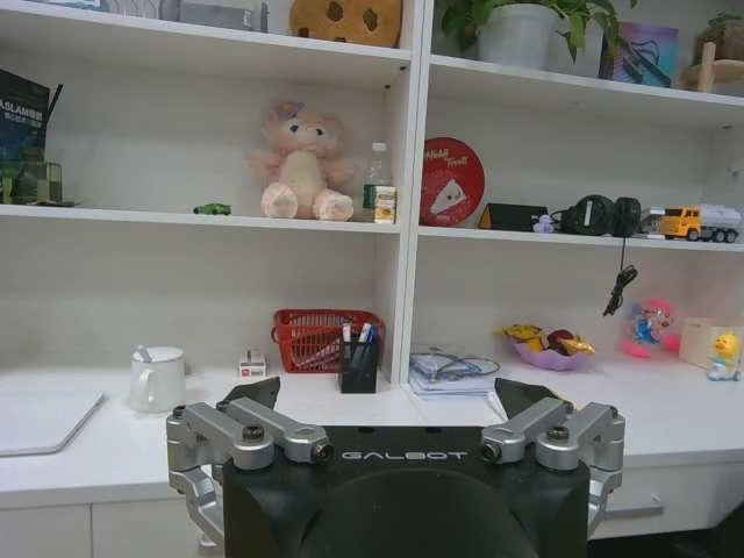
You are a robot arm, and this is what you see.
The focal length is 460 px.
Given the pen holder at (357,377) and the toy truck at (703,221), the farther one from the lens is the toy truck.
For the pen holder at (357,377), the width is 2.9 inches.
